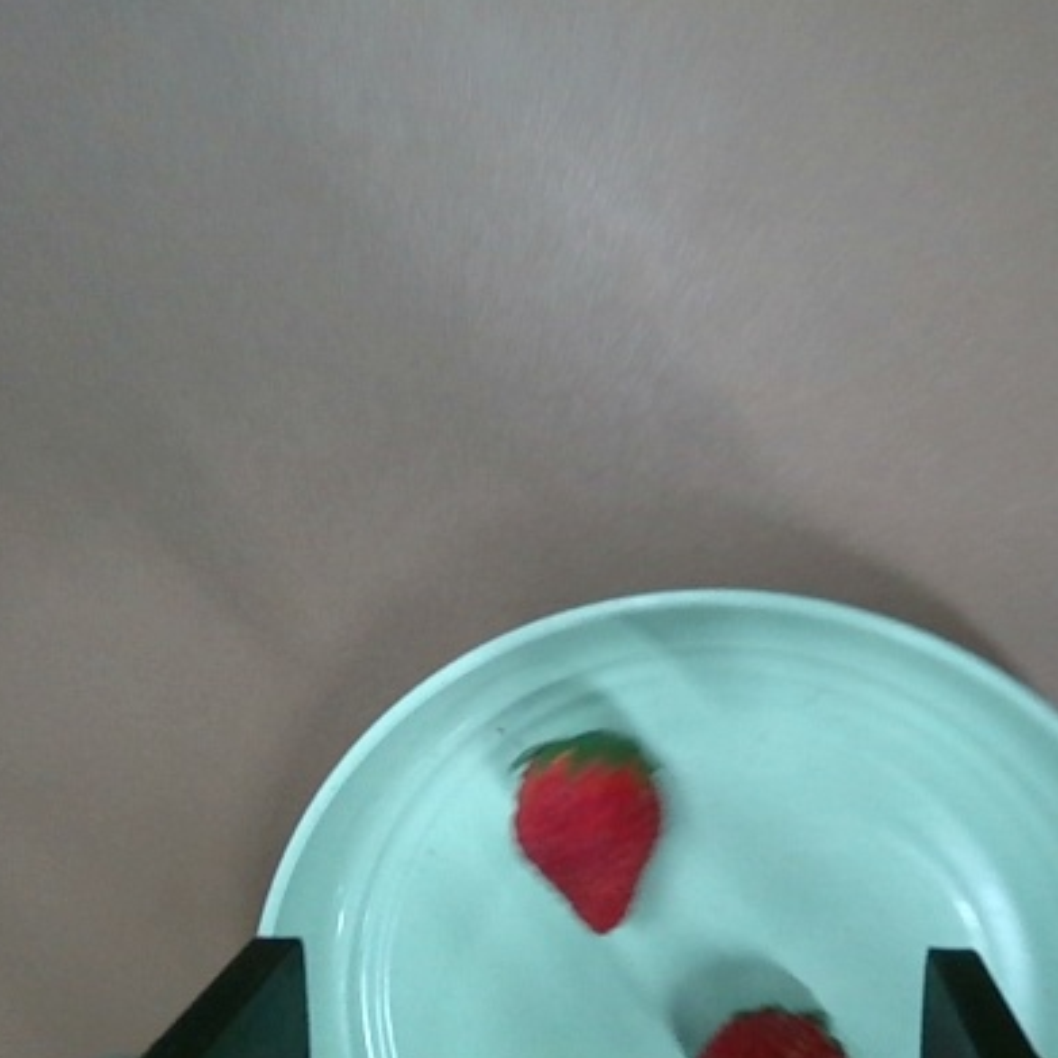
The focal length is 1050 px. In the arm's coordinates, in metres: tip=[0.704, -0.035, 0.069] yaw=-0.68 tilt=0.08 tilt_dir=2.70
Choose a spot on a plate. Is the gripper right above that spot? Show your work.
Plate: at (880, 802)
Where the gripper would land: (655, 872)
Gap right in the picture ≈ 0.048 m
Gap up in the picture ≈ 0.014 m
Picture right, in the arm's axes = (cos(yaw), sin(yaw)) = (cos(-0.68), sin(-0.68)) = (0.778, -0.629)
Picture up, in the arm's axes = (-sin(yaw), cos(yaw)) = (0.629, 0.778)
Move = gap right * picture right + gap up * picture up = 0.048 * (0.778, -0.629) + 0.014 * (0.629, 0.778) = (0.046, -0.019) m
Target = tip + move = (0.704, -0.035) + (0.046, -0.019) = (0.750, -0.054) m
Length of the move = sqrt(0.046^2 + (-0.019)^2) = 0.050 m
Lined up (within 0.02 m)? 0.050 >= 0.02, so no
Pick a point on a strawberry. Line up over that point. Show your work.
Strawberry: at (585, 826)
Where the gripper would land: (655, 872)
Gap right in the picture ≈ -0.014 m
Gap up in the picture ≈ 0.012 m
Picture right, in the arm's axes = (cos(yaw), sin(yaw)) = (cos(-0.68), sin(-0.68)) = (0.778, -0.629)
Picture up, in the arm's axes = (-sin(yaw), cos(yaw)) = (0.629, 0.778)
Move = gap right * picture right + gap up * picture up = -0.014 * (0.778, -0.629) + 0.012 * (0.629, 0.778) = (-0.003, 0.018) m
Target = tip + move = (0.704, -0.035) + (-0.003, 0.018) = (0.701, -0.017) m
Length of the move = sqrt((-0.003)^2 + 0.018^2) = 0.018 m
Lined up to begin with (within 0.02 m)? 0.018 < 0.02, so yes
